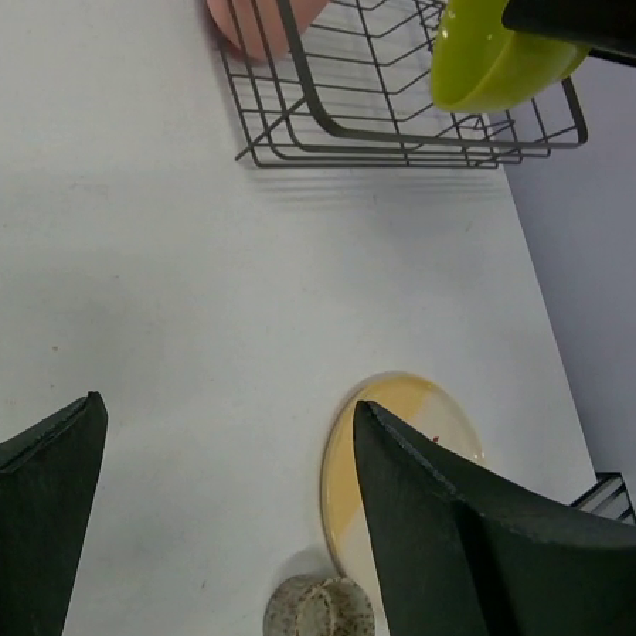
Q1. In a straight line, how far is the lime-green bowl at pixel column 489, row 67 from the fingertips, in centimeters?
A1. 25.5 cm

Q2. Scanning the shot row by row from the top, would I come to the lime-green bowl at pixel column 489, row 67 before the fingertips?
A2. yes

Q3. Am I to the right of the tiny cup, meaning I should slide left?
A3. no

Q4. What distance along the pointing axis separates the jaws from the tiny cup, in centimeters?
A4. 1.9 cm

